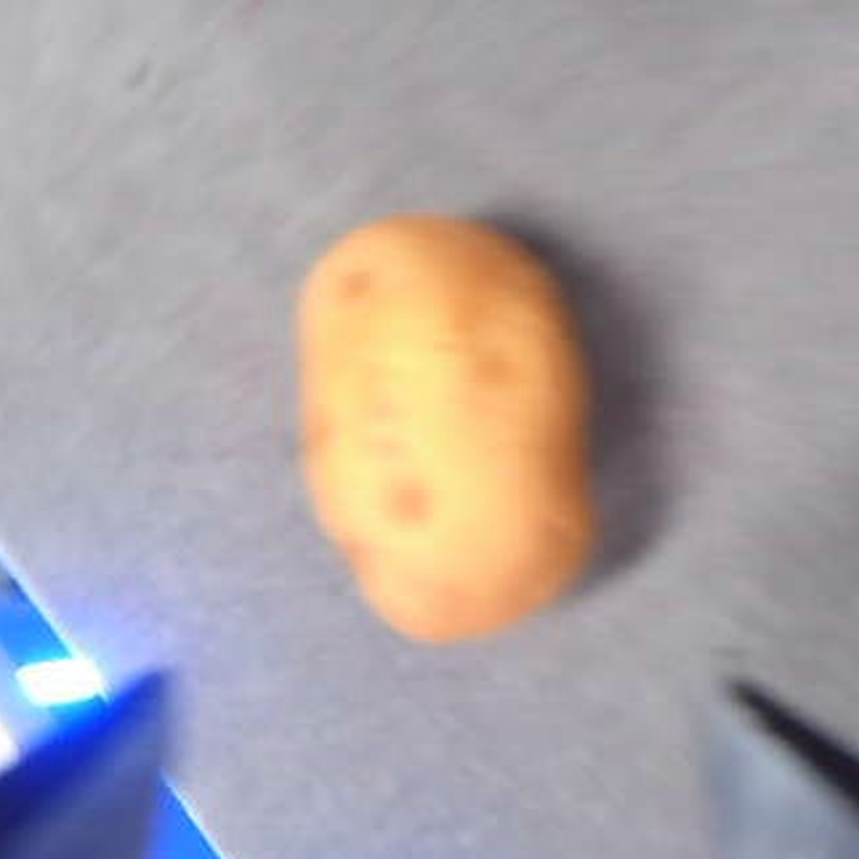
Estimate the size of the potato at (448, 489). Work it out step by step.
Real size ≈ 9.0 cm
Endpoints: (436, 217), (456, 639)
Apparent size = sqrt((456 - 436)^2 + (639 - 217)^2) = 422 px
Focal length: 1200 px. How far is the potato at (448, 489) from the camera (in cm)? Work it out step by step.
Distance from the camera = focal length * real size / apparent size = 1200 * 9.0 / 422 = 25.6 cm
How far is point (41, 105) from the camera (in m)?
0.315
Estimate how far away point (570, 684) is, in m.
0.284
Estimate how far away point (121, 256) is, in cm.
31.0
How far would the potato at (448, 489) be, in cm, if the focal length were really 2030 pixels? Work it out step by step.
Distance from the camera = focal length * real size / apparent size = 2030 * 9.0 / 422 = 43.3 cm
